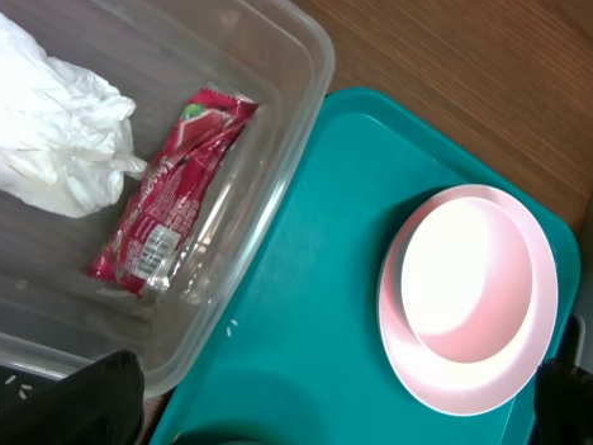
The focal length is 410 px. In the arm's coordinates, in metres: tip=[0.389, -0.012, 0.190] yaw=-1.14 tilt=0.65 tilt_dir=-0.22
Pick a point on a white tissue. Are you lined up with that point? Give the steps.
White tissue: pixel (23, 126)
Going straight down, the gripper lands at: (215, 289)
Error right in the picture ≈ -0.100 m
Error up in the picture ≈ 0.088 m
Picture right, in the arm's axes = (cos(yaw), sin(yaw)) = (cos(-1.14), sin(-1.14)) = (0.418, -0.909)
Picture up, in the arm's axes = (-sin(yaw), cos(yaw)) = (0.909, 0.418)
Move = error right × picture right + error up × picture up = -0.100 × (0.418, -0.909) + 0.088 × (0.909, 0.418) = (0.038, 0.128) m
Target = tip + move = (0.389, -0.012) + (0.038, 0.128) = (0.427, 0.116) m
Length of the move = √(0.038² + 0.128²) = 0.134 m
Lined up (within 0.02 m)? 0.134 ≥ 0.02, so no
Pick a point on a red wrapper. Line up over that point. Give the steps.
Red wrapper: pixel (169, 189)
Going straight down, the gripper lands at: (215, 289)
Error right in the picture ≈ -0.032 m
Error up in the picture ≈ 0.062 m
Picture right, in the arm's axes = (cos(yaw), sin(yaw)) = (cos(-1.14), sin(-1.14)) = (0.418, -0.909)
Picture up, in the arm's axes = (-sin(yaw), cos(yaw)) = (0.909, 0.418)
Move = error right × picture right + error up × picture up = -0.032 × (0.418, -0.909) + 0.062 × (0.909, 0.418) = (0.043, 0.055) m
Target = tip + move = (0.389, -0.012) + (0.043, 0.055) = (0.432, 0.043) m
Length of the move = √(0.043² + 0.055²) = 0.070 m
Already lined up (within 0.02 m)? 0.070 ≥ 0.02, so no
